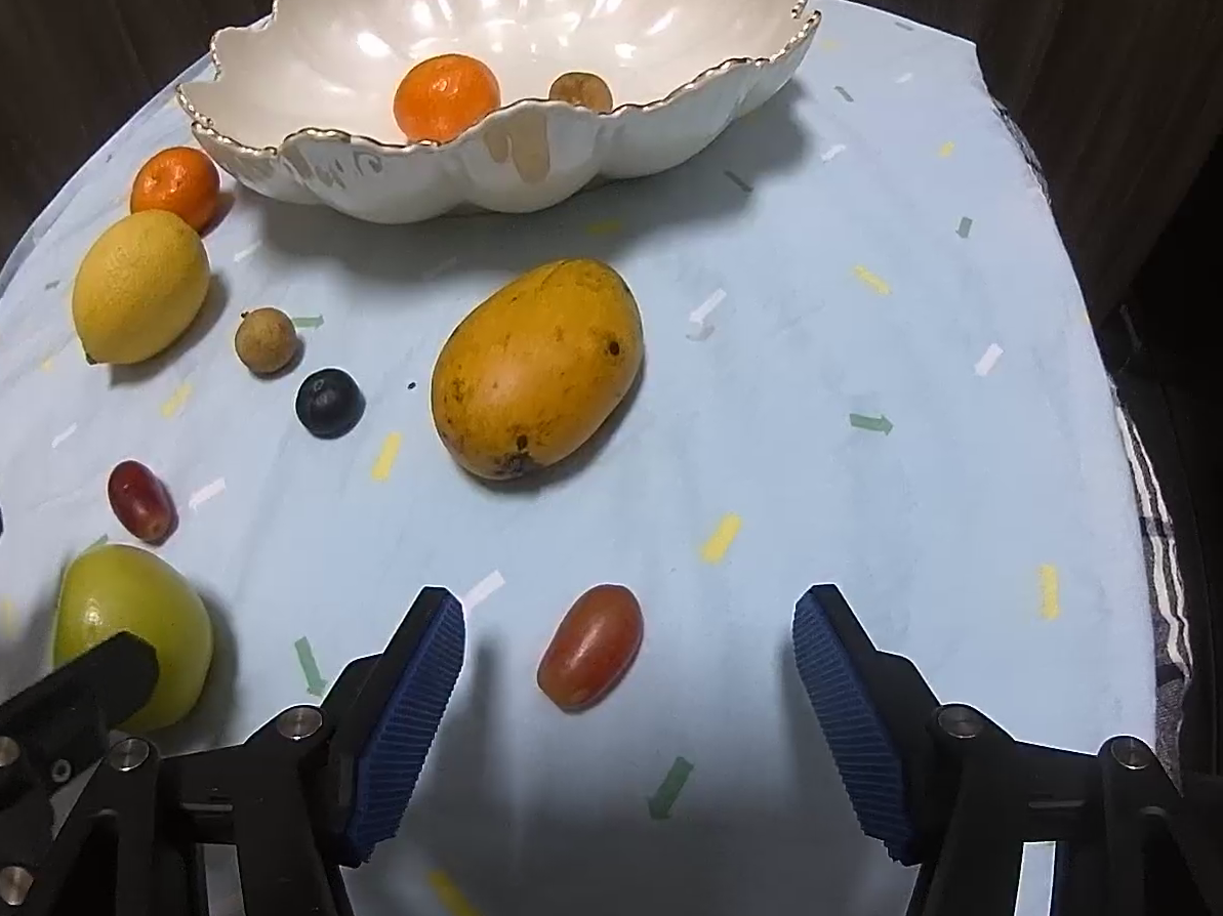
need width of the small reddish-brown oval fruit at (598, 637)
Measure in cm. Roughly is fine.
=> 2
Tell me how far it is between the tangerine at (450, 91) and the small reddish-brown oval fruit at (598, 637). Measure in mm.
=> 211
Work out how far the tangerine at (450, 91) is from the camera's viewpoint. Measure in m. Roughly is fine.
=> 0.22
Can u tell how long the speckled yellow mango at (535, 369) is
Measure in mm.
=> 65
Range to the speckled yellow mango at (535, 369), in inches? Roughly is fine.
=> 6
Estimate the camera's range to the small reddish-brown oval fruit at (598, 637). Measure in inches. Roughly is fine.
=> 5
